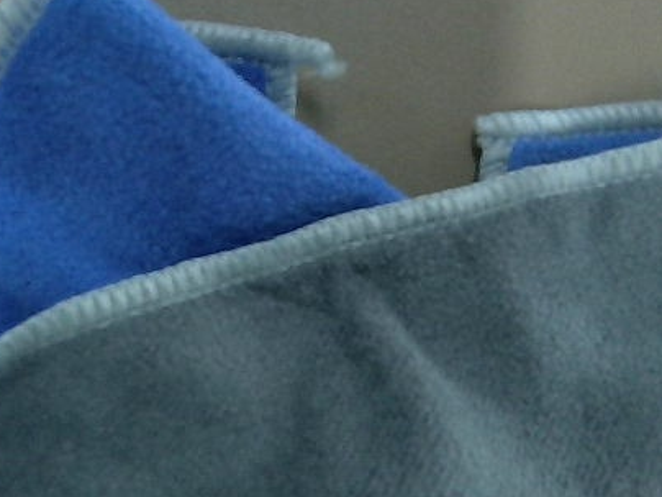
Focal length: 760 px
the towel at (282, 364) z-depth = 14.4 centimetres.
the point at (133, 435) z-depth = 13.9 centimetres.
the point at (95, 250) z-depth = 14.3 centimetres.
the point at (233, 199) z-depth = 14.2 centimetres.
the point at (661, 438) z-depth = 15.2 centimetres.
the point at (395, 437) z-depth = 14.1 centimetres.
